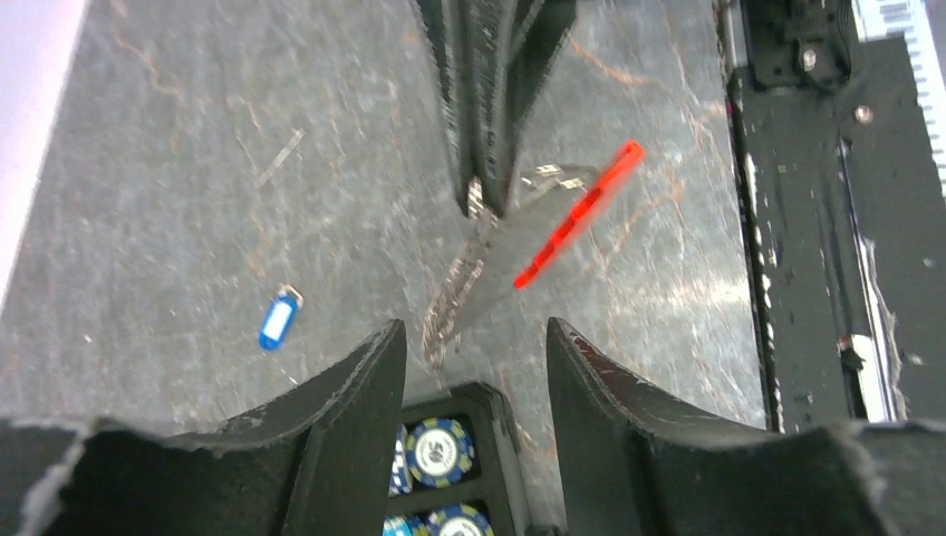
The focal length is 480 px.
Operator: To put the red strip at the image centre by turning the camera, should the camera turn right or left?
Robot: right
Operator: If the items were listed from top to bottom as they appear in the image, would the tiny blue-headed key at (287, 302) come before the red strip?
Robot: no
Operator: Suppose a pointer is wrongly resting on the red strip instead of the tiny blue-headed key at (287, 302). To fix it, should it slide right or left in the picture?
Robot: left
